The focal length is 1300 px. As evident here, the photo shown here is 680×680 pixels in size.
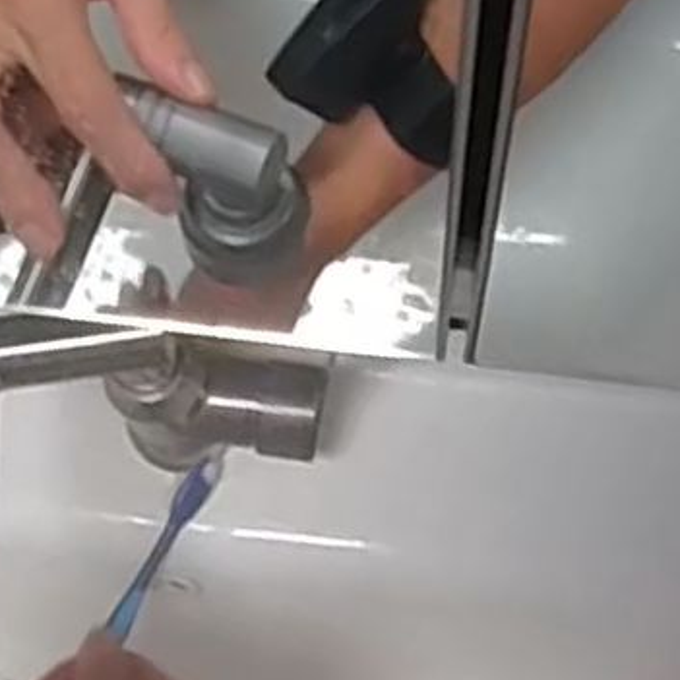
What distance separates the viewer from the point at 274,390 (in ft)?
1.762

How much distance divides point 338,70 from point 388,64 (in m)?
0.022

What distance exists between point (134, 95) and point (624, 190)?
12.64 inches

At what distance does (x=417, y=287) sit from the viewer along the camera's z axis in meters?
0.731

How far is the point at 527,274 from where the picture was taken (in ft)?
2.361

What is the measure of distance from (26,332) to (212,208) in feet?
0.259

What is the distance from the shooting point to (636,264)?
0.680 meters

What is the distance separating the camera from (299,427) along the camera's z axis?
0.535m

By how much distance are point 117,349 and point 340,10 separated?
15.8 centimetres

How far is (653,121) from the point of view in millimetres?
665

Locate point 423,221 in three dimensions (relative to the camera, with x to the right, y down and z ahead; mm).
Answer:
(47, -67, 732)

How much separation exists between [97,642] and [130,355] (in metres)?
0.154

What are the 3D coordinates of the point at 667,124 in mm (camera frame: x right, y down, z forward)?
(170, -112, 661)

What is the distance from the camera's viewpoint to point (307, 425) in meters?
0.535

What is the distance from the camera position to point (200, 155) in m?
0.442

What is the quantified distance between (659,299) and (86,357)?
12.88 inches

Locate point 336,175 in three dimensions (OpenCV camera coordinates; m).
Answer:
(-0.001, -0.069, 0.542)

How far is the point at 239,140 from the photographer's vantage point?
43.6 cm
